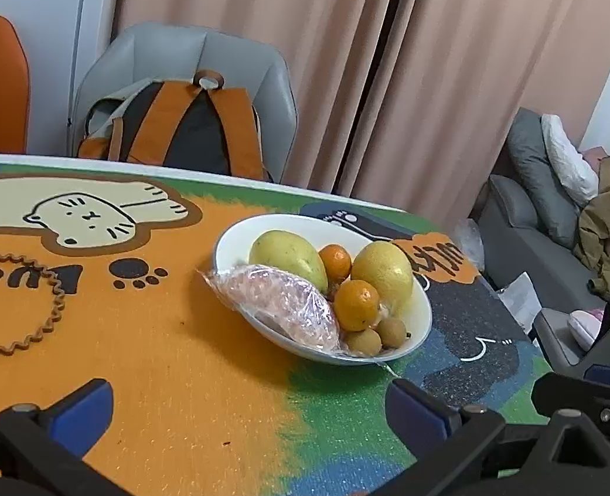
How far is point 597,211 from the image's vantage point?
1778mm

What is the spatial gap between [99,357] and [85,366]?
0.045ft

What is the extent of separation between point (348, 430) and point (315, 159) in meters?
1.572

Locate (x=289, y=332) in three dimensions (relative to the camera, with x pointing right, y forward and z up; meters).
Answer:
(-0.011, 0.318, -0.062)

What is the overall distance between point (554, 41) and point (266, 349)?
7.397 feet

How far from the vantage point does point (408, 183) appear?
6.493 feet

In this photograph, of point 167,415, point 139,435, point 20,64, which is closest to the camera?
point 139,435

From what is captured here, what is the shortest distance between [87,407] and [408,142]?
1.879m

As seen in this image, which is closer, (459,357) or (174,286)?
(174,286)

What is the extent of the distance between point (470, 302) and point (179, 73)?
74.5 centimetres

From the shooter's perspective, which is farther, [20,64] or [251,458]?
[20,64]

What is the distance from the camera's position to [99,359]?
0.281 metres

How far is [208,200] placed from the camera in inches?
20.90

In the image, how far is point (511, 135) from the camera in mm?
2053

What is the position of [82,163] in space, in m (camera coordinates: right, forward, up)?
(-0.293, 0.523, 0.119)

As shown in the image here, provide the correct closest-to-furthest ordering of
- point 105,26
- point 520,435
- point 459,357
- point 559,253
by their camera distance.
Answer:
point 520,435, point 459,357, point 105,26, point 559,253

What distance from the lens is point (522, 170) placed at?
2015 millimetres

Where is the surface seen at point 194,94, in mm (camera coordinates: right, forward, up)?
(-214, 822, 313)

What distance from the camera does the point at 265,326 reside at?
310 mm

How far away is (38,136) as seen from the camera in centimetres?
97.1

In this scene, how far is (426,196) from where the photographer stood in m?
2.061

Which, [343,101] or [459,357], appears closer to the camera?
[459,357]

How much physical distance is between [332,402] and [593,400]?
8.17 inches
